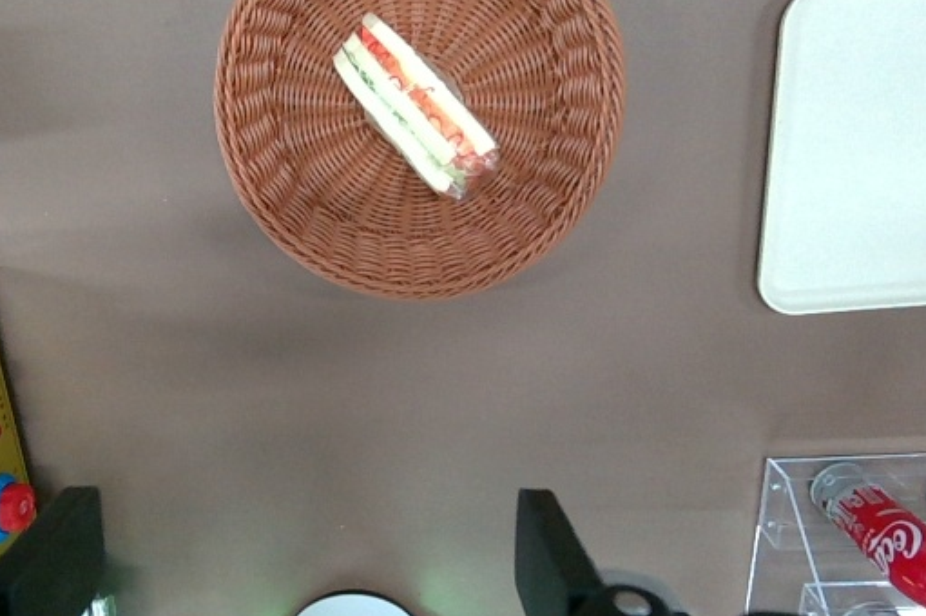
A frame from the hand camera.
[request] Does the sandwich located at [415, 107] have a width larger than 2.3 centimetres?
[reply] Yes.
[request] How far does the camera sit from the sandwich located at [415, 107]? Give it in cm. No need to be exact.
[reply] Somewhere near 47 centimetres.
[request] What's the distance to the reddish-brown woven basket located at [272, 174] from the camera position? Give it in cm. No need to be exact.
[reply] It's 55 centimetres away.
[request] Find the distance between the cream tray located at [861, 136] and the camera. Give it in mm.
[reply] Around 547 millimetres.
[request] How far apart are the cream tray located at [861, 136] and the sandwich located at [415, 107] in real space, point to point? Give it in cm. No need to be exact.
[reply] I'd say 36 centimetres.
